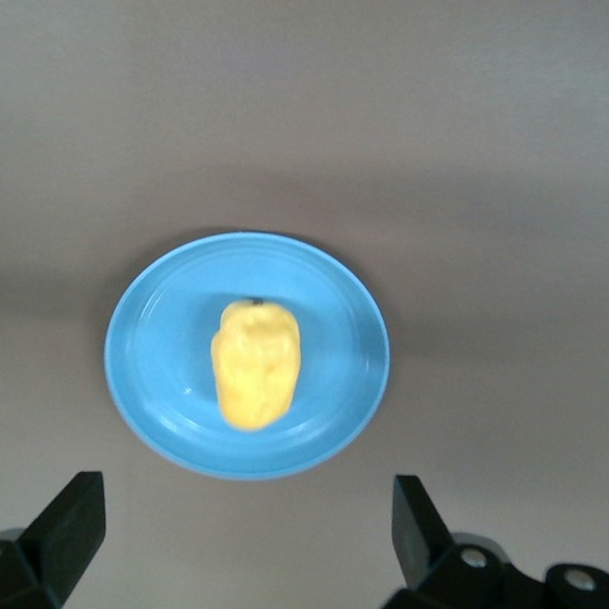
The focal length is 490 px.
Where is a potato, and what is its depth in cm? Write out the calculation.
Location: (255, 364)
Edge pixels: (256, 301), (256, 429)
Size in pixels = 429 − 301 = 128 px
Real size ≈ 8.4 cm
Depth = focal length × real size / size in pixels = 490 × 8.4 / 128 = 32.2 cm
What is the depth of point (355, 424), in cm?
37.2
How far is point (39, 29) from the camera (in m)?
0.275
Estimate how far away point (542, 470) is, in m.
0.420
